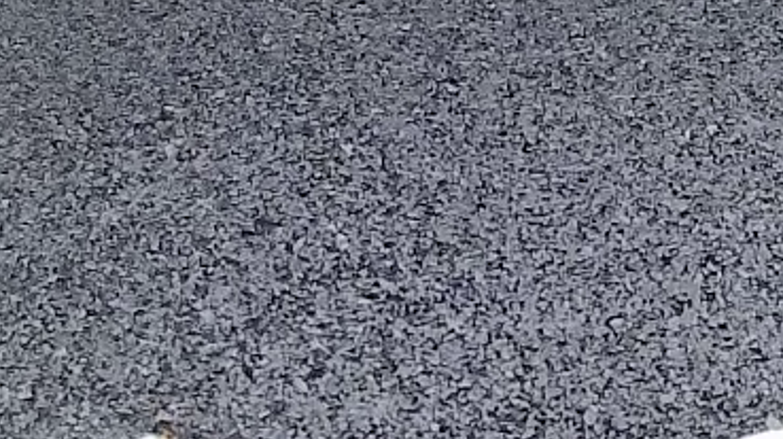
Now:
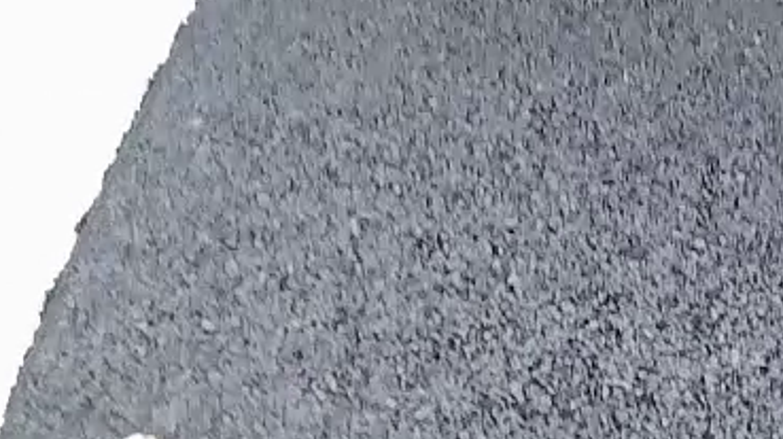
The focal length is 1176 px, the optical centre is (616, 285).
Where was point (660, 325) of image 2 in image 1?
out of view
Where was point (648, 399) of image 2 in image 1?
out of view
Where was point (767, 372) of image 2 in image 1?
[32, 401]
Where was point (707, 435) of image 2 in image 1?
out of view
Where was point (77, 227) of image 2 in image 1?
out of view
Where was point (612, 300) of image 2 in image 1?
out of view
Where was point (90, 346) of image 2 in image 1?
out of view
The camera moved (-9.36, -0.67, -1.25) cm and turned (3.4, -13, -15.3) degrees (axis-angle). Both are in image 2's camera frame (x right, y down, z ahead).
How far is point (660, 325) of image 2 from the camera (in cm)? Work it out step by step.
Same point in image 1: out of view, so can't triangulate
Estimated depth ≈ 22.3 cm
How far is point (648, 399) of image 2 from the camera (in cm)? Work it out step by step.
Same point in image 1: out of view, so can't triangulate
Estimated depth ≈ 21.5 cm
